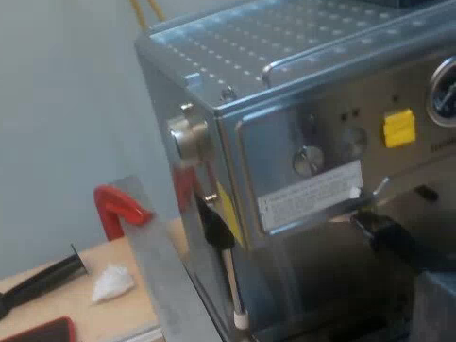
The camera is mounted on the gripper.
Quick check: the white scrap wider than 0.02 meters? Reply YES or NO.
YES
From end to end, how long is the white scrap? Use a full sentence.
The estimate for the length of the white scrap is 0.053 meters.
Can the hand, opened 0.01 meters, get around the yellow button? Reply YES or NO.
NO
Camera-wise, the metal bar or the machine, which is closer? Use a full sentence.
The nearer to the camera, of the metal bar and the machine, is the machine.
